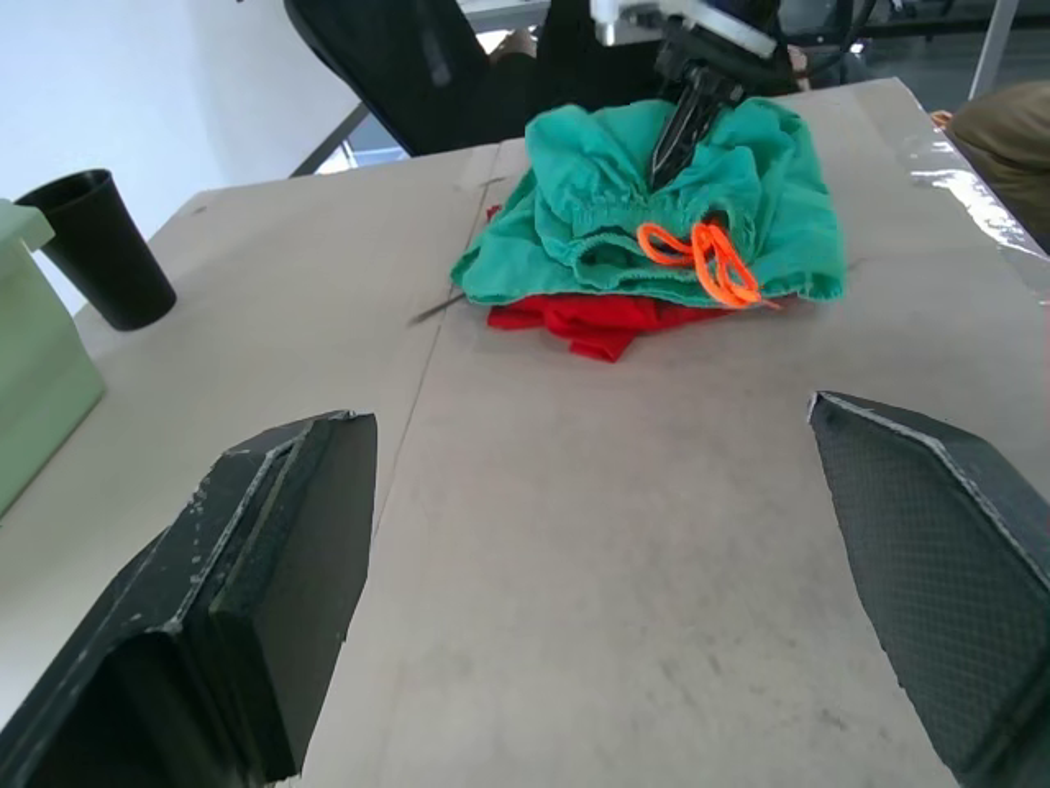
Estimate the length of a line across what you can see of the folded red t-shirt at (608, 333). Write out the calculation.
Real size ≈ 4.2 cm
Edges: (608, 296), (608, 361)
Size in the image = 361 - 296 = 65 px
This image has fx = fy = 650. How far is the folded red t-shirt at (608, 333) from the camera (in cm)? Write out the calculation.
Distance = focal length × real size / size in the image = 650 × 4.2 / 65 = 42.0 cm
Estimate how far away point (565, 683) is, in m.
0.263
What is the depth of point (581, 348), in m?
0.411
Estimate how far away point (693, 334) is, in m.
0.403
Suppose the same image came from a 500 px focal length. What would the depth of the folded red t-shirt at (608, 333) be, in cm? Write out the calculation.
Distance = focal length × real size / size in the image = 500 × 4.2 / 65 = 32.3 cm
